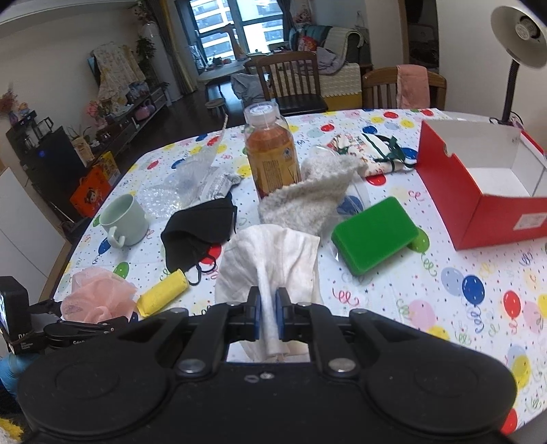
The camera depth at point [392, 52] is 149.5 cm.
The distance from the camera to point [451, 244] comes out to 29.7 cm.
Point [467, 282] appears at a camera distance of 25.3 cm.
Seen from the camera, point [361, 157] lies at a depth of 43.6 cm.
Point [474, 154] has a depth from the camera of 36.3 cm.
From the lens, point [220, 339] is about 7.6 cm away.
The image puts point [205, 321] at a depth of 8.8 cm.
